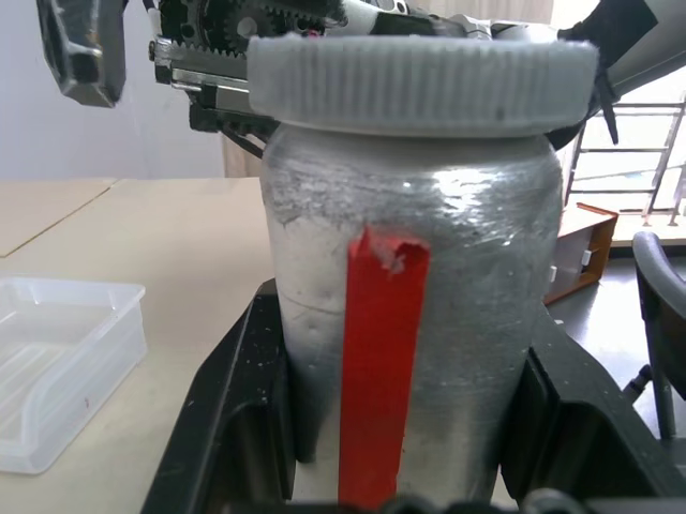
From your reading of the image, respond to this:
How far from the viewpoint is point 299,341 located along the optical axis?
0.208 ft

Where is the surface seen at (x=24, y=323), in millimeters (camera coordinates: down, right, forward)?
(44, -215, 278)

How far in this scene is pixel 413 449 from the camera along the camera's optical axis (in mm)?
64

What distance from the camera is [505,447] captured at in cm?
7.1

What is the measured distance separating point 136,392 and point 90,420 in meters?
0.027

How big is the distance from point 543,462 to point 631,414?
0.014m

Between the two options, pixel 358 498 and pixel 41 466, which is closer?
pixel 358 498

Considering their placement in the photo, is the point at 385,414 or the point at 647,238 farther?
the point at 647,238

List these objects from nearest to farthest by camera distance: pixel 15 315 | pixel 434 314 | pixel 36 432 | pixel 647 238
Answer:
pixel 434 314 < pixel 36 432 < pixel 15 315 < pixel 647 238

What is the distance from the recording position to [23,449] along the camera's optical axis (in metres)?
0.193

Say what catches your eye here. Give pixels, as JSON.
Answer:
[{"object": "red strip", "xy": [379, 364]}, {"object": "clear plastic box", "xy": [64, 342]}, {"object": "ribbed grey lid", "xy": [417, 86]}]

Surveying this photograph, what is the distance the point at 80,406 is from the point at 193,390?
0.208 metres

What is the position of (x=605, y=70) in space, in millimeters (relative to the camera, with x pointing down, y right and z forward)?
(-126, 173, 278)

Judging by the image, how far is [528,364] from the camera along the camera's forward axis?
64 mm

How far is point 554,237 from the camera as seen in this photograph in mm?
61

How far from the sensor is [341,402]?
0.198 feet

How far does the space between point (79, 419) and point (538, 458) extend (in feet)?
0.781

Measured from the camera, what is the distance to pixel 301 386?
0.218 ft
